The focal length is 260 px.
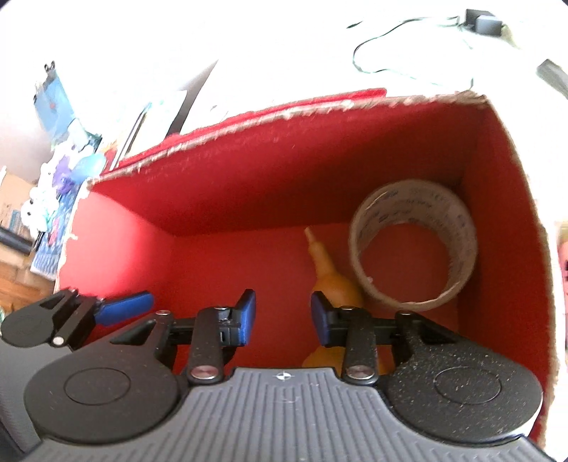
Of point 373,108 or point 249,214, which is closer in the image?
point 373,108

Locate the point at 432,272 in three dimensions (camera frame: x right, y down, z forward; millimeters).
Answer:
(112, 32, 177)

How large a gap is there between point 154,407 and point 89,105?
0.832 meters

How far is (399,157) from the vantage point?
14.1cm

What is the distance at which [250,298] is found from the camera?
12.0 cm

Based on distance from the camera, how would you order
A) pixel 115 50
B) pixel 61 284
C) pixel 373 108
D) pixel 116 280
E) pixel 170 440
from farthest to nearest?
pixel 115 50, pixel 116 280, pixel 61 284, pixel 373 108, pixel 170 440

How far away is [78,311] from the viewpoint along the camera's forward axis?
0.143 meters

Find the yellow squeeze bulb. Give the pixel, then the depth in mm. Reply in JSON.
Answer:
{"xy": [328, 275], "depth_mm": 162}

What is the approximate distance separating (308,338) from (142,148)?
1.475 ft

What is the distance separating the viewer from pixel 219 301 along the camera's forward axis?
0.760 ft

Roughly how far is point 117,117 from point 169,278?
61.1 cm

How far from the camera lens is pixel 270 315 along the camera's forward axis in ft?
0.696

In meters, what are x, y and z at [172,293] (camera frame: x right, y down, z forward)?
(-0.118, 0.066, 0.256)

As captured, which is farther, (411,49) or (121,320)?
(411,49)

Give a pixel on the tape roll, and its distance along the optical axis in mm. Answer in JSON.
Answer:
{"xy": [413, 245], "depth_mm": 190}

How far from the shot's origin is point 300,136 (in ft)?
0.439

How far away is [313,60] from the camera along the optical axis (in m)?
0.332

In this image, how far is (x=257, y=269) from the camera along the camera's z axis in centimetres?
23.2

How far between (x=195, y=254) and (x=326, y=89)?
0.825 ft
